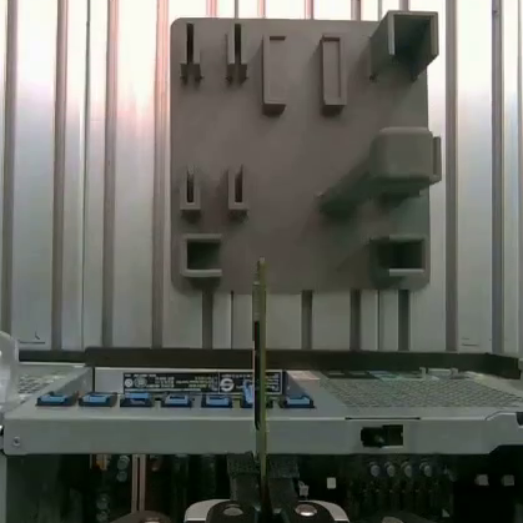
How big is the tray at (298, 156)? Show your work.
Real span ~ 21.7 cm
Opposite edges: (304, 21), (306, 291)
Span in the image = sqrt((306 - 304)**2 + (291 - 21)**2) = 270 px
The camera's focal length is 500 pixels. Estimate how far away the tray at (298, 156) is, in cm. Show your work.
Distance from the camera = focal length * real span / span in the image = 500 * 21.7 / 270 = 40.2 cm
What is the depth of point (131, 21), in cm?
39.7
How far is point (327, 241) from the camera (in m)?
0.39
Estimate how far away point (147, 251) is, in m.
0.39
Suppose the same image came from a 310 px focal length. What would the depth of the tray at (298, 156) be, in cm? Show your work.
Distance from the camera = focal length * real span / span in the image = 310 * 21.7 / 270 = 24.9 cm
